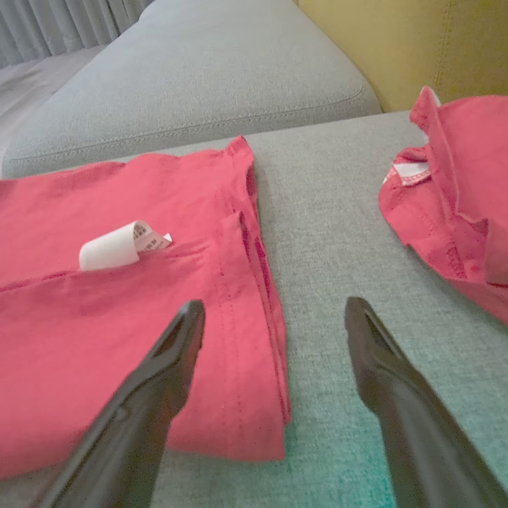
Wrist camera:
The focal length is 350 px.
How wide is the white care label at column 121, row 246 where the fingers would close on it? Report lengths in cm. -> 1.6 cm
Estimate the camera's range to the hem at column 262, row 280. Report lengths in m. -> 0.149 m
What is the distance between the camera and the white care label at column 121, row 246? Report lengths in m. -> 0.153 m
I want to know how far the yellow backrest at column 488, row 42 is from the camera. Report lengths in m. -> 0.365 m
